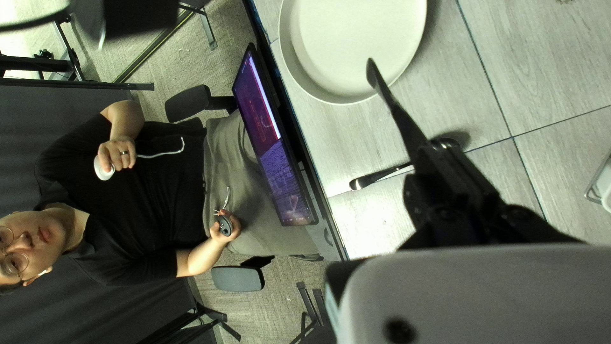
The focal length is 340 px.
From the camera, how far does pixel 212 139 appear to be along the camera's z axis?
1.160m

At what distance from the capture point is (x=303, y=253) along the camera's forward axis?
1027mm

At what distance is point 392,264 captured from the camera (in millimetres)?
81

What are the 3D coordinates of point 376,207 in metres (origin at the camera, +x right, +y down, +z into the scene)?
(0.124, 0.061, 0.573)

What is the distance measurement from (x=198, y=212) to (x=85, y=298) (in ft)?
4.431

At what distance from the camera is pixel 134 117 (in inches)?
41.87

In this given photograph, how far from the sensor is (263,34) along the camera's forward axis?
0.644 meters

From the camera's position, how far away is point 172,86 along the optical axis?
2345 millimetres

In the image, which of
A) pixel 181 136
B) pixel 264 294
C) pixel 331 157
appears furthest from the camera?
pixel 264 294

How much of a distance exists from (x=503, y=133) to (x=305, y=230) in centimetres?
62.3

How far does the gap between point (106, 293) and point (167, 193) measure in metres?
1.369

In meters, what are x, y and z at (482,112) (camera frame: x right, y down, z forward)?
(0.241, -0.078, 0.461)

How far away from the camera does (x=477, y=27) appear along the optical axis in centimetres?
44.5

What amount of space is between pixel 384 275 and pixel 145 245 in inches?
45.48

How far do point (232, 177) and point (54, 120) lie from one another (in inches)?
65.66

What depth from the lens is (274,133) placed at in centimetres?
66.8

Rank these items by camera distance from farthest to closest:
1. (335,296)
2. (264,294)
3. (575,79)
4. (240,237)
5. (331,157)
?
(264,294) → (240,237) → (331,157) → (575,79) → (335,296)

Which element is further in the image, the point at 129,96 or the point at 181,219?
the point at 129,96

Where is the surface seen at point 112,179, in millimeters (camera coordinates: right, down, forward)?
(-571, 25, 1039)

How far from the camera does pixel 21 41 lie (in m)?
3.385

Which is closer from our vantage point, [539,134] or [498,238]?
[498,238]

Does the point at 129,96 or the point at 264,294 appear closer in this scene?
the point at 264,294

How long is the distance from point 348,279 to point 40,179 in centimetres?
120.9
